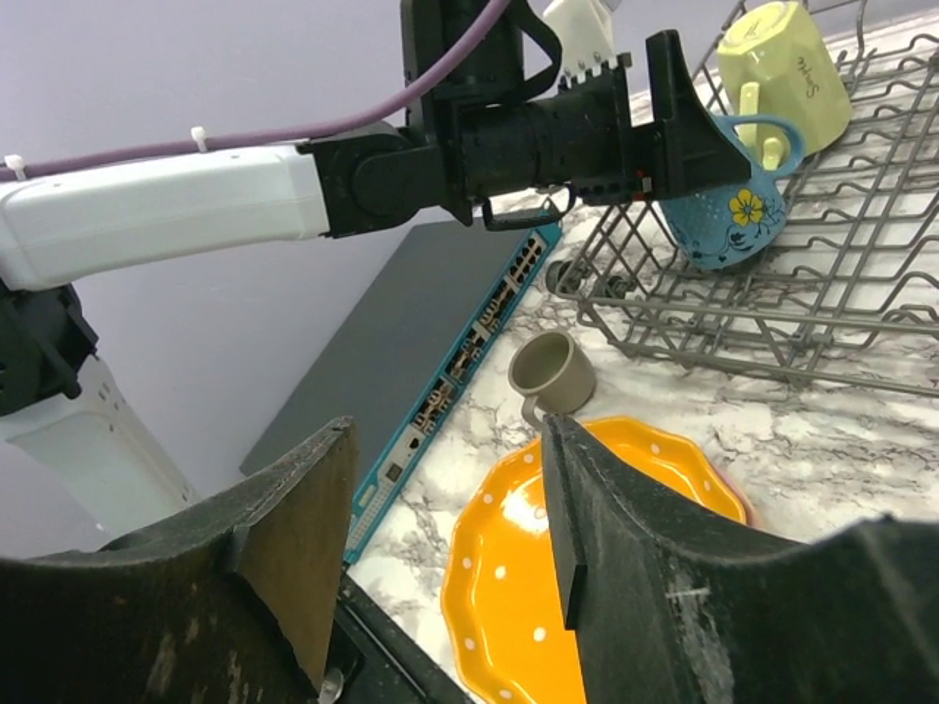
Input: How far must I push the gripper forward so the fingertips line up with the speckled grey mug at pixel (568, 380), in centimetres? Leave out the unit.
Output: 21.0
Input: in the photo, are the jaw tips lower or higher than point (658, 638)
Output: Higher.
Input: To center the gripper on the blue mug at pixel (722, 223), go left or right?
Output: right
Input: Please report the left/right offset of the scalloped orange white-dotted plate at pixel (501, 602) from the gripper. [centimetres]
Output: right: 2.3
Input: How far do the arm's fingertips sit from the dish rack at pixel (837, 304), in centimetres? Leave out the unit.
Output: 37.2
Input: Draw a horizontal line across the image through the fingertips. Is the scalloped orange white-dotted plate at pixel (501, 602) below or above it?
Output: Below.
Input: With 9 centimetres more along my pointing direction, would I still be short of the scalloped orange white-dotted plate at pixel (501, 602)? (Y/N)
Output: N.
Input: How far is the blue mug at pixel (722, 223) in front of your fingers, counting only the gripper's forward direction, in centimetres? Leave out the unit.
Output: 26.8
